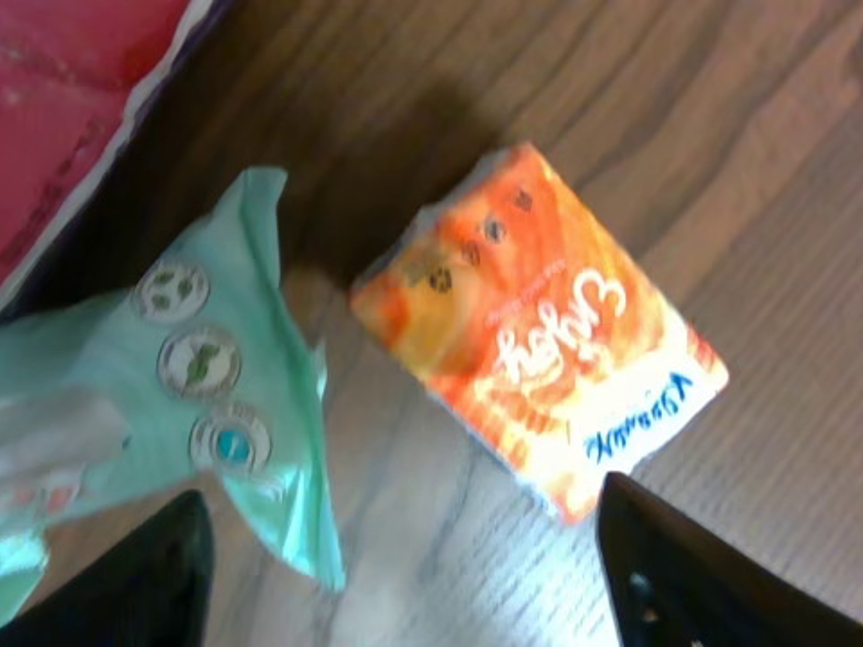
Q1. If the gripper must move away from the green packet near [49, 416], should it shift right or left in this view?
A1. right

Q2. Suppose a haze effect is added that grows stronger toward the bottom of the picture; which of the green packet near [49, 416] or the orange packet near [509, 302] looks hazier?
A2. the green packet

Q3. To place a cup beside the green packet near [49, 416] on the side away from the orange packet near [509, 302], should it go left or right of the green packet near [49, 416] in the image?
A3. left

